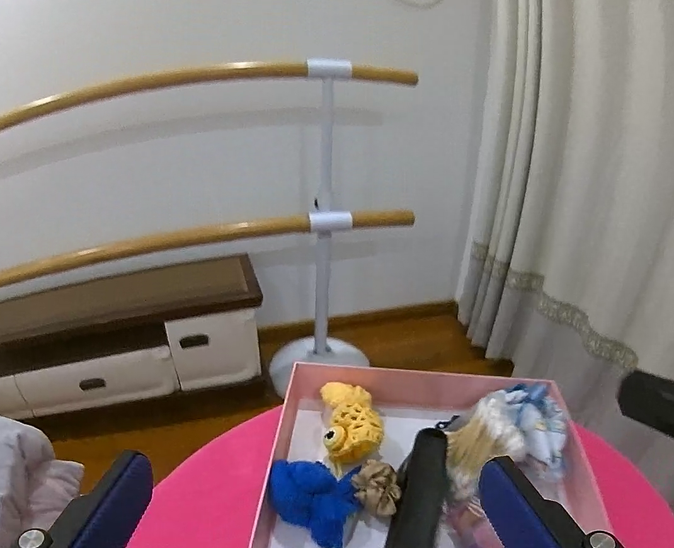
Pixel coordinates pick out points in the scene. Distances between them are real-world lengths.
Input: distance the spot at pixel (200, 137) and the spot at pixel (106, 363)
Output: 764 mm
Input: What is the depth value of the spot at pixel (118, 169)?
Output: 1111 mm
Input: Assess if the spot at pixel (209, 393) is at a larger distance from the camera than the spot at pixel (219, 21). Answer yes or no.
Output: Yes
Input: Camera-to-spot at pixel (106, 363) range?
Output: 1020 mm
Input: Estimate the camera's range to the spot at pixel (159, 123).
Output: 1100 mm
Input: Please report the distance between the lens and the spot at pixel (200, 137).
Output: 1170 mm
